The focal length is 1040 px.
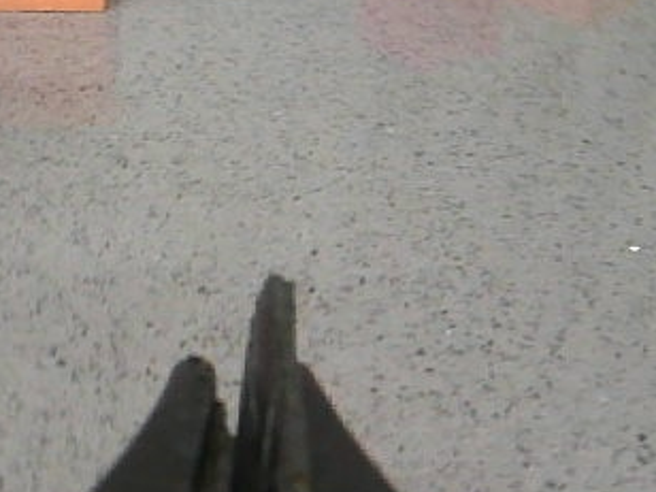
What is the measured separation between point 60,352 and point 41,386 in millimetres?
14

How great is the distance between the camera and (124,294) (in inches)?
12.24

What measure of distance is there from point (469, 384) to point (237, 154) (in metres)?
0.138

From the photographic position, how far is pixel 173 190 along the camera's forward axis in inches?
14.19

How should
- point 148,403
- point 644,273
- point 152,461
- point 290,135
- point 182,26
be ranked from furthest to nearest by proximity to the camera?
point 182,26 → point 290,135 → point 644,273 → point 148,403 → point 152,461

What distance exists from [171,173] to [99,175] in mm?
26

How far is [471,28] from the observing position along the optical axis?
1.625 ft

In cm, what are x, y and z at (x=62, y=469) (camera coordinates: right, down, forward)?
(-6.4, 5.4, 25.3)

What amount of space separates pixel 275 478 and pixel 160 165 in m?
0.289

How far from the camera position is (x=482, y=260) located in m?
0.340

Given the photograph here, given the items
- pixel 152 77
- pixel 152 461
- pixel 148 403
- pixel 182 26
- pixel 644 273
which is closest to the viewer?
pixel 152 461

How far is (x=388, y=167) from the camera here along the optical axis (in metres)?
0.384

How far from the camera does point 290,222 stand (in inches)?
13.77

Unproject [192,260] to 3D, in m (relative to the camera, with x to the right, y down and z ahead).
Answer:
(-0.043, 0.005, 0.328)

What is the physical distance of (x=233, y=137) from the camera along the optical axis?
0.396 meters

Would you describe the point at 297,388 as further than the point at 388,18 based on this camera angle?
No

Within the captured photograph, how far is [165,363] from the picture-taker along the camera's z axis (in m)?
0.288

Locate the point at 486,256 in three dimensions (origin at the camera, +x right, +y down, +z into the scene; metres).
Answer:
(0.051, 0.003, 0.342)

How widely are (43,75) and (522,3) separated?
0.798ft

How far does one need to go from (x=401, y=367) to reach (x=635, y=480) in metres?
0.066

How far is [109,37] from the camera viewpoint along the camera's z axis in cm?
46.4

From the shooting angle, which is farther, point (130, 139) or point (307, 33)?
point (307, 33)

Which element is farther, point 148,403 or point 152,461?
point 148,403
